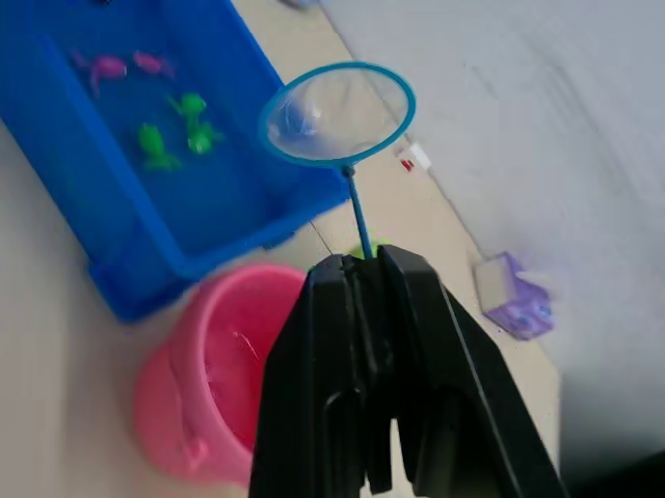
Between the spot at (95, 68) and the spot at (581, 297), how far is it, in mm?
Roughly 784 mm.
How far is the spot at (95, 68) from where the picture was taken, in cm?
Roughly 29.3 cm.
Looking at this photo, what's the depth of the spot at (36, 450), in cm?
Roughly 19.6 cm.
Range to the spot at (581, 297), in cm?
Roughly 72.2 cm.
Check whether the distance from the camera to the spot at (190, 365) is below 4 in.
No.
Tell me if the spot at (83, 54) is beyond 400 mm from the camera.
No.
